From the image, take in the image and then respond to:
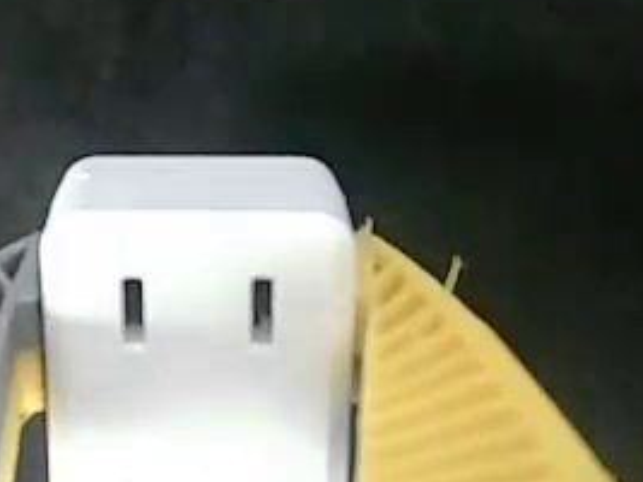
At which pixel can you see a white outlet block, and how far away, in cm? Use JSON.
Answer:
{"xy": [191, 435], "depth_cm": 11.9}

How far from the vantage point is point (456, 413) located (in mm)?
106

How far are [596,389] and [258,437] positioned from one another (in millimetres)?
50

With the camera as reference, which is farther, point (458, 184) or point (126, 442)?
point (458, 184)

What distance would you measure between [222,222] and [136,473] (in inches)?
1.16

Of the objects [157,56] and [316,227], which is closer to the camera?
[316,227]

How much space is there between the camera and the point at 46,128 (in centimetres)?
14.2

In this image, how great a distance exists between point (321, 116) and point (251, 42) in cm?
1.3

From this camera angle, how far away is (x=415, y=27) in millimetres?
137

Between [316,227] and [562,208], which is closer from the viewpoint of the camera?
[316,227]

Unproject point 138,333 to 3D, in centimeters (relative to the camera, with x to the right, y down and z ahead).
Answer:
(-1.9, 1.0, 11.6)

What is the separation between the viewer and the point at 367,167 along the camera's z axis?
0.142m

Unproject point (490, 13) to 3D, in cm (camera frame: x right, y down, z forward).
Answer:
(2.1, -2.8, 13.6)

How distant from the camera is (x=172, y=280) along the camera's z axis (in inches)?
4.46

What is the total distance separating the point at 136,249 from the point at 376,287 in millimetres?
27

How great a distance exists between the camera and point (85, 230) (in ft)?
0.367

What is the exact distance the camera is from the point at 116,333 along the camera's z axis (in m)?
0.115

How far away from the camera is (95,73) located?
0.460 ft
